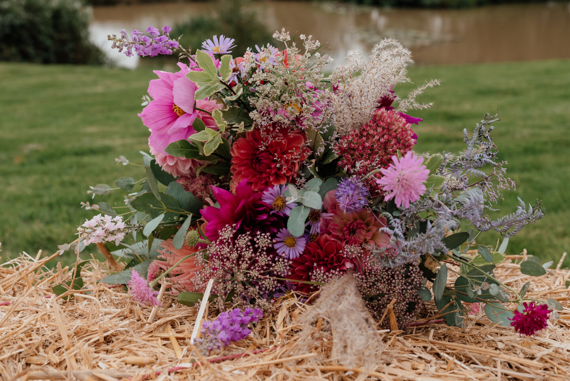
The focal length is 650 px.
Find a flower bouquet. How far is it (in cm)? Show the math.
Position in the image: (304, 190)
Endpoints: (120, 156), (550, 263)
Span in pixels = sqrt((550 - 120)^2 + (263 - 156)^2) = 443 px
Real span ≈ 43.0 cm
Distance from the camera = focal length * real span / span in pixels = 650 * 43.0 / 443 = 63.1 cm
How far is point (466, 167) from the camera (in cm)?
62.9
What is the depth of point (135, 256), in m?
0.74
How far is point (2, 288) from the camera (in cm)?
71.2
